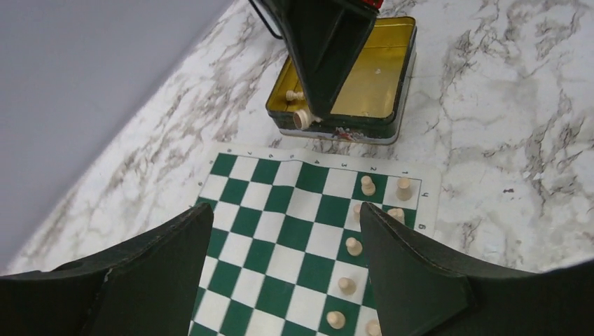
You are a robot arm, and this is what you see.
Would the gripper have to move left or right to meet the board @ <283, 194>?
Left

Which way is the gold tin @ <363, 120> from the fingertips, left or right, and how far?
Right by 8.2 cm

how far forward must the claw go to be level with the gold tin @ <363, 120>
18.7 cm

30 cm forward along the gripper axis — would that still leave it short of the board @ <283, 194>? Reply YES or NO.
NO

